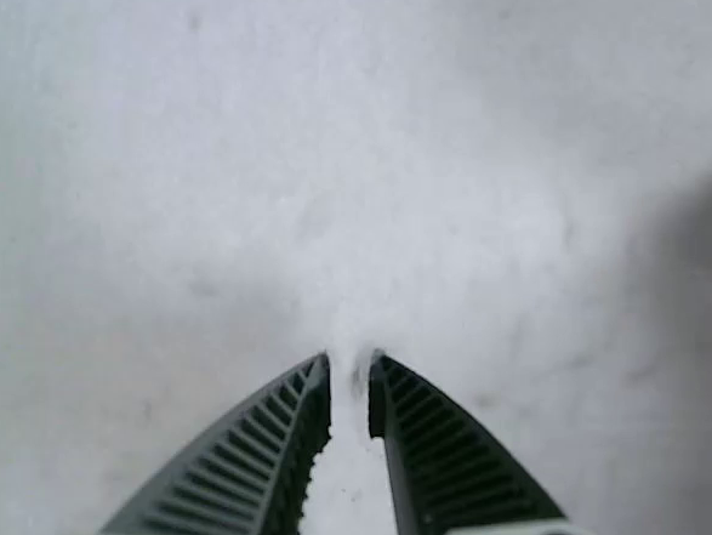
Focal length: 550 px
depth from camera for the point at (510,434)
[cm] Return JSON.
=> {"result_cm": 15.6}
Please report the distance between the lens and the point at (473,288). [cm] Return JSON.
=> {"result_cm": 16.3}
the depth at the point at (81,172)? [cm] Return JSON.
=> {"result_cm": 17.3}
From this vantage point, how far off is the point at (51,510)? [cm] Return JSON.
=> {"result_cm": 15.7}
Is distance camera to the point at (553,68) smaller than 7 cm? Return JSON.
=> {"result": false}
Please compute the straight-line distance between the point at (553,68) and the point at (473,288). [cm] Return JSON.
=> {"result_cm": 7.4}
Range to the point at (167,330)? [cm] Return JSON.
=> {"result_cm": 16.5}
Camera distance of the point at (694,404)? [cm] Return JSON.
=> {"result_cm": 15.5}
